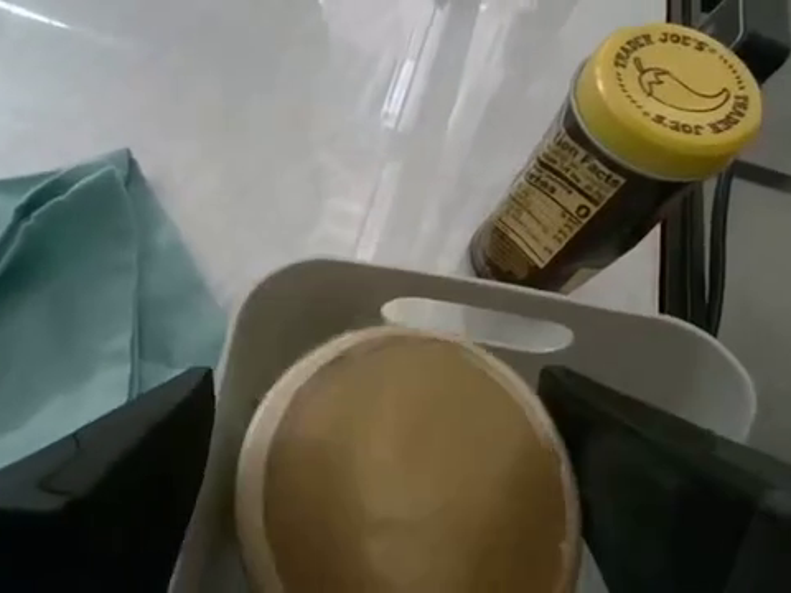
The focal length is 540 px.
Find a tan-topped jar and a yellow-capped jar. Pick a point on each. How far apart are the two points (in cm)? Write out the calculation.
Tan-topped jar: pixel (402, 470), depth ≈ 8.8 cm
Yellow-capped jar: pixel (625, 157), depth ≈ 14.9 cm
Gap across the image ≈ 9.8 cm
Depth gap = 14.9 − 8.8 = 6.1 cm
Distance = √(gap across the image² + depth gap²) = √(9.8² + 6.1²) = 11.5 cm
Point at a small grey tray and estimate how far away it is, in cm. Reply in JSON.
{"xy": [294, 297], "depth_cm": 15.0}
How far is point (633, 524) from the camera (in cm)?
7.7
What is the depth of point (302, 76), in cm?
28.9
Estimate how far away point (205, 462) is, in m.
0.099
